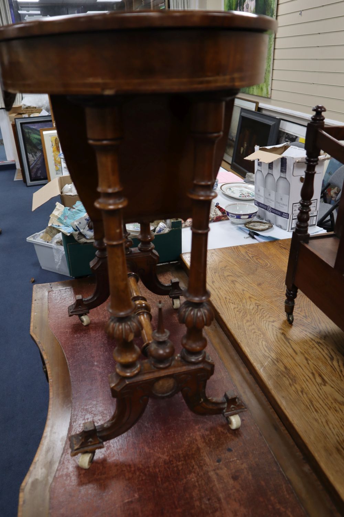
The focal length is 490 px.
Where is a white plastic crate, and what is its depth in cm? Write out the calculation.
Location: (49, 255)
Edges: (30, 235), (69, 275)
Size in the image = √((69 - 30)² + (275 - 235)²) = 56 px
Actual size ≈ 28.0 cm
Depth = focal length × actual size / size in the image = 490 × 28.0 / 56 = 245.0 cm
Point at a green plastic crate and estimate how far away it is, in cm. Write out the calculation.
Location: (88, 251)
Edges: (66, 258), (180, 241)
Size in the image = √((180 - 66)² + (258 - 241)²) = 115 px
Actual size ≈ 45.5 cm
Depth = focal length × actual size / size in the image = 490 × 45.5 / 115 = 193.9 cm
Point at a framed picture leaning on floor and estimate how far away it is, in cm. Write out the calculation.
Location: (32, 148)
Edges: (30, 117), (35, 184)
Size in the image = √((35 - 30)² + (184 - 117)²) = 67 px
Actual size ≈ 57.1 cm
Depth = focal length × actual size / size in the image = 490 × 57.1 / 67 = 417.6 cm
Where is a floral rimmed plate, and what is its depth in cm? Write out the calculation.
Location: (238, 191)
Edges: (219, 187), (254, 193)
Size in the image = √((254 - 219)² + (193 - 187)²) = 36 px
Actual size ≈ 17.9 cm
Depth = focal length × actual size / size in the image = 490 × 17.9 / 36 = 243.6 cm
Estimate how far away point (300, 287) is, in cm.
157.0
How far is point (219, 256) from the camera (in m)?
1.982
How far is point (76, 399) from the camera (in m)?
1.435
